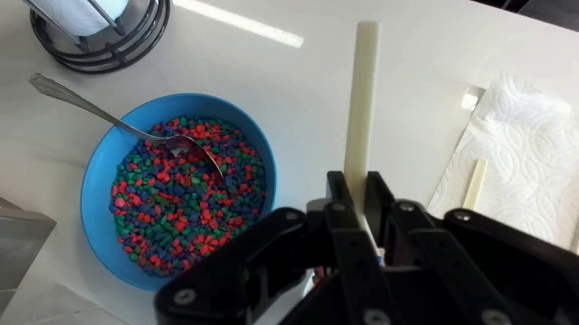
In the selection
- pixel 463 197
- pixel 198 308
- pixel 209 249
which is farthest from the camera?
pixel 463 197

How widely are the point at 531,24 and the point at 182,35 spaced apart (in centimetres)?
40.1

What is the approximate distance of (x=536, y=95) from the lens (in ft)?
1.114

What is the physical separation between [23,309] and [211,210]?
225 millimetres

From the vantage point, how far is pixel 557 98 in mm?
342

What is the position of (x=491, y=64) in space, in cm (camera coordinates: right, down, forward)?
(21.7, -10.8, 36.1)

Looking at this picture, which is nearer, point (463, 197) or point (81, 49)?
point (463, 197)

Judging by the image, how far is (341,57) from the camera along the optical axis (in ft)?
1.244

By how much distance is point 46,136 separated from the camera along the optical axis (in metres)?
0.387

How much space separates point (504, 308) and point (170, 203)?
0.305 metres

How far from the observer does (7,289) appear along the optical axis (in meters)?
0.335

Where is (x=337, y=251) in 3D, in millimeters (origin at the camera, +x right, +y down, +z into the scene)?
(13, 25, 94)

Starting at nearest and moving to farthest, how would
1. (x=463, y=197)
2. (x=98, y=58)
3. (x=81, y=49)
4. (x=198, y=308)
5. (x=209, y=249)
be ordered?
(x=198, y=308), (x=209, y=249), (x=463, y=197), (x=81, y=49), (x=98, y=58)

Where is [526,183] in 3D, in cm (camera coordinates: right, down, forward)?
(23.1, 1.9, 32.6)

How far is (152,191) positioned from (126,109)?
5.01 inches

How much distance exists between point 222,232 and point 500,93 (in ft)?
1.022

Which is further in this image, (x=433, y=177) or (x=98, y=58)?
(x=98, y=58)

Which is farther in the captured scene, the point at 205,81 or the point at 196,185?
the point at 205,81

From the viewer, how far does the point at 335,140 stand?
0.356m

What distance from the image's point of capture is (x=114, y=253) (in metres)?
0.290

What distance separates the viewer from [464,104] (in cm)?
35.2

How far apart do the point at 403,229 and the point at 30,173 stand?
42.7 centimetres

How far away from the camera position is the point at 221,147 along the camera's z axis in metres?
0.319
